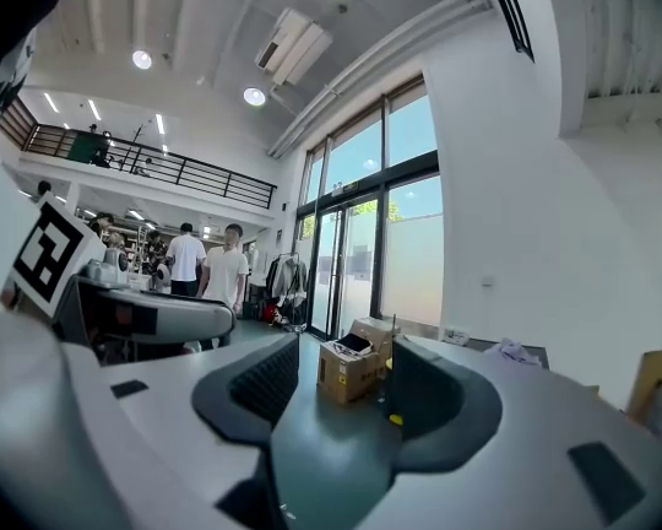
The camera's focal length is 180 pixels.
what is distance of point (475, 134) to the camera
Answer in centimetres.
117.7 cm
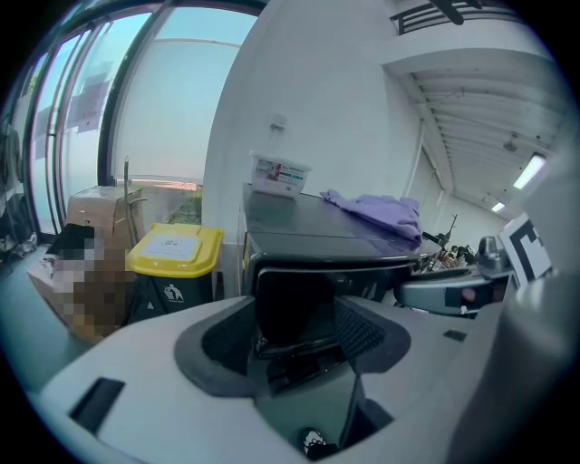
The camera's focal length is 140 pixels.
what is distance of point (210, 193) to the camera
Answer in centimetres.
71.3 cm
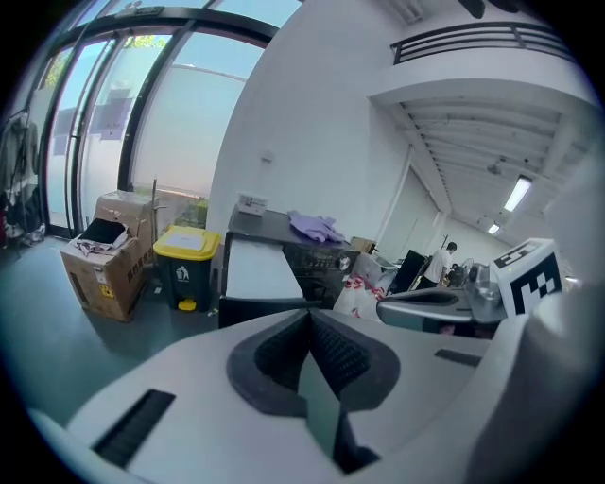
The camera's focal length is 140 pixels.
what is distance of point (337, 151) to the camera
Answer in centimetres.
126.4 cm
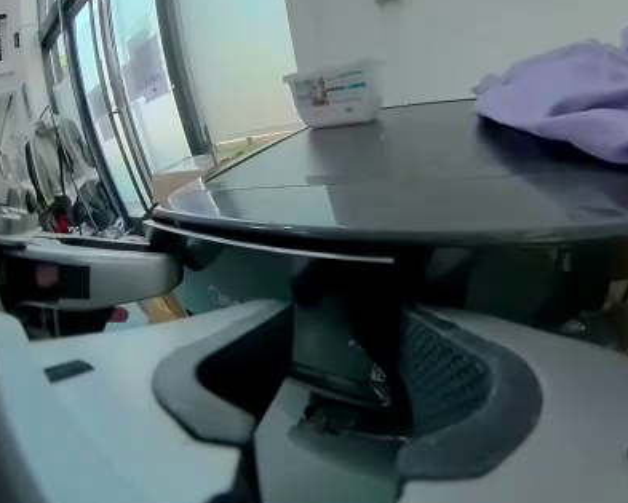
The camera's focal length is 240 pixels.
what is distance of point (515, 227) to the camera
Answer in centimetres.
7.3 cm
